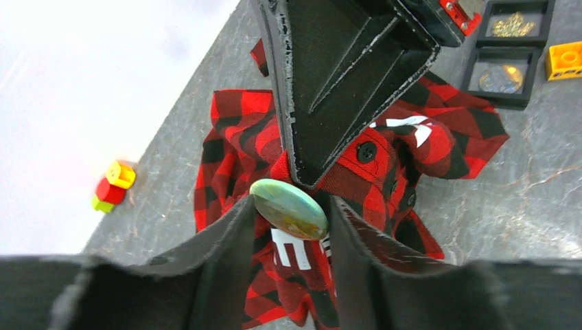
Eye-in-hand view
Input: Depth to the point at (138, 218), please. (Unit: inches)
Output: 22.3 inches.
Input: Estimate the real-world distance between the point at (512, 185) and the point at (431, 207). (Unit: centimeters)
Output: 8.6 centimeters.
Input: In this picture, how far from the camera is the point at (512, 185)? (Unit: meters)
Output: 0.322 meters.
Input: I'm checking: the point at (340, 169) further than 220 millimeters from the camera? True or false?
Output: False.
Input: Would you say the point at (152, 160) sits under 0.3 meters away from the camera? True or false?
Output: False.
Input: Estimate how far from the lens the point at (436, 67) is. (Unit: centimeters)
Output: 40.2 centimeters.
